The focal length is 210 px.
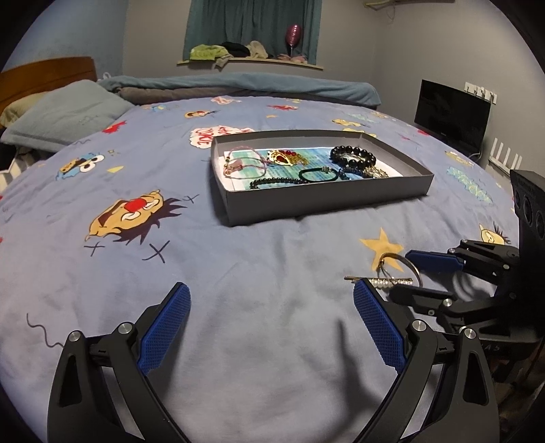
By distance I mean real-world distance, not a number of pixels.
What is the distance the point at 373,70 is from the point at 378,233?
2813 millimetres

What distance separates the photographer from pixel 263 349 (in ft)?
0.347

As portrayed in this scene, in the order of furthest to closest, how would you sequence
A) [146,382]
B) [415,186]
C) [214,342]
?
[415,186], [214,342], [146,382]

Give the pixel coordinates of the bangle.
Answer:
[405, 264]

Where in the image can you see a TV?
(451, 116)

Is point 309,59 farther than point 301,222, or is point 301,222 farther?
point 309,59

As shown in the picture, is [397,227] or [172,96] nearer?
[397,227]

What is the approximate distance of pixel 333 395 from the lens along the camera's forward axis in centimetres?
8.7

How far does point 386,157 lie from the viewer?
12.85 inches

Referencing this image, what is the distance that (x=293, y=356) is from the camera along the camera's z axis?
0.104 metres

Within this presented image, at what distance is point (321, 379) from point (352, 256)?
9.9cm

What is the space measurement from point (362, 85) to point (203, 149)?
132.7 centimetres

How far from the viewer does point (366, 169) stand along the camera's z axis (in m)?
0.296

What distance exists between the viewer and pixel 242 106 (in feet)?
2.392

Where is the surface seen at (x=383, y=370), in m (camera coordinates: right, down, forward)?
(0.071, 0.092, 0.096)

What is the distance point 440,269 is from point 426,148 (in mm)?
576

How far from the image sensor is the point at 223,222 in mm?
186

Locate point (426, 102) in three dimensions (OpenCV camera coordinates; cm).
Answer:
(131.6, -105.1, 119.7)

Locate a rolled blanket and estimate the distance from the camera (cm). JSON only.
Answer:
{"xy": [238, 85], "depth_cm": 98.1}

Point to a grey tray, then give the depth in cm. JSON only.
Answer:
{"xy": [327, 201], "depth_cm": 19.8}

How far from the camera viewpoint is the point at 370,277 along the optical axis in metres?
0.150
